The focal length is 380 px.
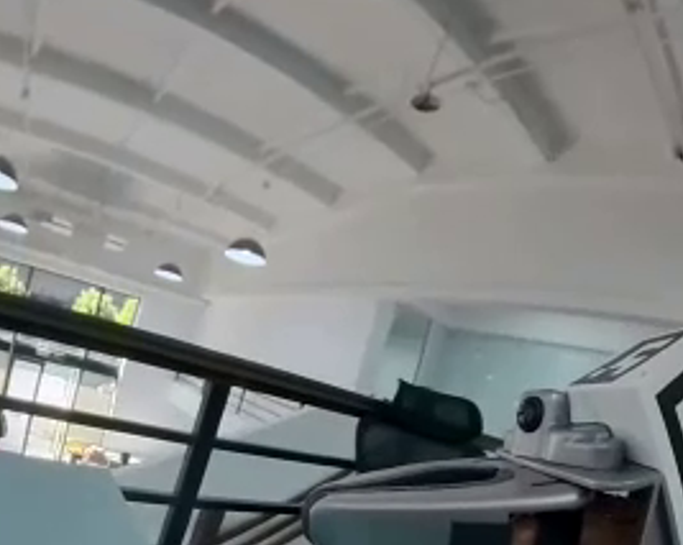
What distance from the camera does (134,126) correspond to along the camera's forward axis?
4.61 metres

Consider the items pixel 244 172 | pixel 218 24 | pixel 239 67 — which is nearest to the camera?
pixel 218 24

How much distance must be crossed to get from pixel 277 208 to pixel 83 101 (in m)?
3.30

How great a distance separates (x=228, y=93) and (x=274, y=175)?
1.38 m

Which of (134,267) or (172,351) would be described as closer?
(172,351)

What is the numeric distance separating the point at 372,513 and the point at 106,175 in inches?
262.95

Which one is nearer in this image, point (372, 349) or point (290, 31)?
point (290, 31)

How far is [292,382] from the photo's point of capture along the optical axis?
107.2 centimetres

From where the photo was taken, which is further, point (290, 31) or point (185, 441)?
point (290, 31)

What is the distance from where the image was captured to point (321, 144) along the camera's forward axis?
4982mm

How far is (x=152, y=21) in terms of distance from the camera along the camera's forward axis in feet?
10.66

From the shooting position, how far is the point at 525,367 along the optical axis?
567.9cm

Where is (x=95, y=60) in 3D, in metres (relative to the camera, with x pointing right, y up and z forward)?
(-2.409, 2.550, 3.677)

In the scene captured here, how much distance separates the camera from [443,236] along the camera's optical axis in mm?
5188

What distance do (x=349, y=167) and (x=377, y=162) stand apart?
1.411 ft

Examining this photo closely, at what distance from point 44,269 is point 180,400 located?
126.88 inches

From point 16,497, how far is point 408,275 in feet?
16.68

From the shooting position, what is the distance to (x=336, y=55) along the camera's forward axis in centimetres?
368.8

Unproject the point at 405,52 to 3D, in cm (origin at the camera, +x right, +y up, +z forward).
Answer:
(63.9, 186.9, 349.1)

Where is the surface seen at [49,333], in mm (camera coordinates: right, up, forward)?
(-587, -102, 640)

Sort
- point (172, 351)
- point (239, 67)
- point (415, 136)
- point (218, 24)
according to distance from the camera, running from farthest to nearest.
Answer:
1. point (415, 136)
2. point (239, 67)
3. point (218, 24)
4. point (172, 351)

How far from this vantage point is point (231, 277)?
22.602 feet

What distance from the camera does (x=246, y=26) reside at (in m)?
3.38
